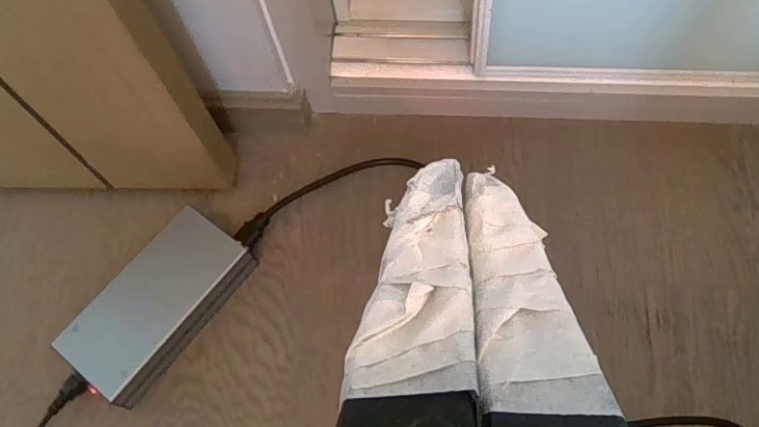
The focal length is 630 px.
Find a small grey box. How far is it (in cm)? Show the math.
Pixel: (123, 340)
Opposite edges: (87, 380), (224, 233)
Apparent size = sqrt((224 - 87)^2 + (380 - 233)^2) = 201 px
Real size ≈ 20.6 cm
Distance = focal length * real size / apparent size = 630 * 20.6 / 201 = 64.6 cm
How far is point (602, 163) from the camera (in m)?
0.81
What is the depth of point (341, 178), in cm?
80.9
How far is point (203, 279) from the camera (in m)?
0.70
